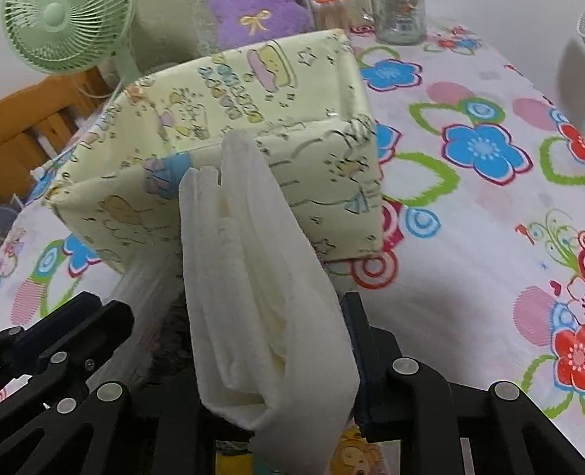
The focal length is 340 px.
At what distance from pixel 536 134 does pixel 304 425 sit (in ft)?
1.03

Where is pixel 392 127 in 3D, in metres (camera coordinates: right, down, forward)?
(0.091, -0.100, 0.286)

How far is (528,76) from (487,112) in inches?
18.39

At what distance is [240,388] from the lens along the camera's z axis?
63 millimetres

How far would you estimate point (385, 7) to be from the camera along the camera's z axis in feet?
1.21

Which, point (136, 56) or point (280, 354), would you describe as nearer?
point (280, 354)

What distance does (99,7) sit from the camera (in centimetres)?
30.2

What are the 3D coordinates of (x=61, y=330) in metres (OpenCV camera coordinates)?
(-0.100, 0.041, 0.116)

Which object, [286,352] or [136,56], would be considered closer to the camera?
[286,352]

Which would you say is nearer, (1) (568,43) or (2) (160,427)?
(2) (160,427)

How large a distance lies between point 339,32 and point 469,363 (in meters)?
0.24

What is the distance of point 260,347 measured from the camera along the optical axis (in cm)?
6.5

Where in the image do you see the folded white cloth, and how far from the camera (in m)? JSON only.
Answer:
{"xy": [254, 281], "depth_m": 0.070}

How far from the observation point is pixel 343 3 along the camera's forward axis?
415 mm

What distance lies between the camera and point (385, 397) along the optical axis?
71mm

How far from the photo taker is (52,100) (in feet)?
1.86

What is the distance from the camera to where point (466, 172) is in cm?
23.1

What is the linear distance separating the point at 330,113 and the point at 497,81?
0.22 metres
